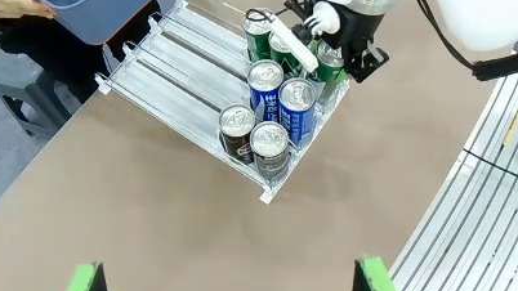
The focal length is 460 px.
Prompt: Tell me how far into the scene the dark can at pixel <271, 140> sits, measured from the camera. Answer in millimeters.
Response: About 621 mm.

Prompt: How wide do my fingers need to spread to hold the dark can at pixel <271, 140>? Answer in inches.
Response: Somewhere near 1.8 in.

